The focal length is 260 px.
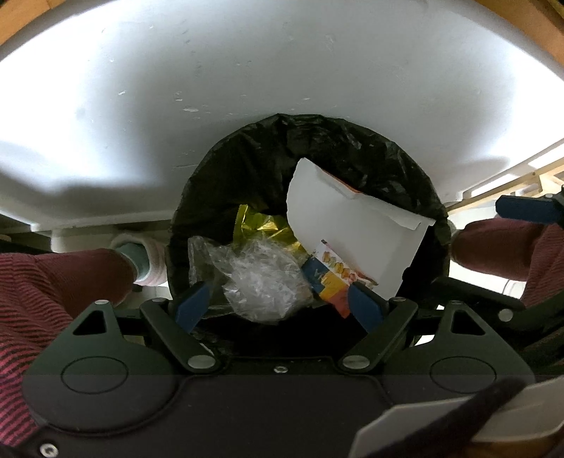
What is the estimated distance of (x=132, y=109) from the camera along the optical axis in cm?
21.4

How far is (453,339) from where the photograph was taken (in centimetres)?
6.0

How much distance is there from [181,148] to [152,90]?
0.362ft

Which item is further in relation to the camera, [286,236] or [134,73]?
[286,236]

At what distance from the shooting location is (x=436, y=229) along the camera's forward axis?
26.7cm

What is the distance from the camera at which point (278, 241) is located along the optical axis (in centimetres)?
33.2

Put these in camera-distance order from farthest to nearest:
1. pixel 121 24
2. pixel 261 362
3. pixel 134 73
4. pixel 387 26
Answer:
pixel 134 73, pixel 387 26, pixel 121 24, pixel 261 362

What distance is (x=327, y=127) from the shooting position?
0.900 feet

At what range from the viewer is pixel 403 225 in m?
0.27

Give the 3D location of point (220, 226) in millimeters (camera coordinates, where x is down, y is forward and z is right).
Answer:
(4, 305, -70)

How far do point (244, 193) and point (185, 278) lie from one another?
0.461 ft

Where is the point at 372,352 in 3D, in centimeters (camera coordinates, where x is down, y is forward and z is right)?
(3.5, 6.3, 2.5)

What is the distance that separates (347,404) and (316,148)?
11.42 inches

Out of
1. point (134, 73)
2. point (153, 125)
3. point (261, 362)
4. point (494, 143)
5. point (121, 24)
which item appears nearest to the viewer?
point (261, 362)

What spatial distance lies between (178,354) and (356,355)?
48 millimetres

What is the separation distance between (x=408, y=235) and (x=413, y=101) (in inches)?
5.87

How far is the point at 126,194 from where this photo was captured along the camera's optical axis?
413mm

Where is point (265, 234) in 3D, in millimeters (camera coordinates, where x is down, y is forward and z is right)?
(15, 346, -20)

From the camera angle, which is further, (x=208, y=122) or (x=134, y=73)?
(x=208, y=122)

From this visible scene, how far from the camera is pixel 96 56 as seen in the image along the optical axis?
13.6cm

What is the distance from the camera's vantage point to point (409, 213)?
0.943ft

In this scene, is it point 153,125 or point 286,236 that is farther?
point 286,236

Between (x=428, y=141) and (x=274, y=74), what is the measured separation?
0.24 meters
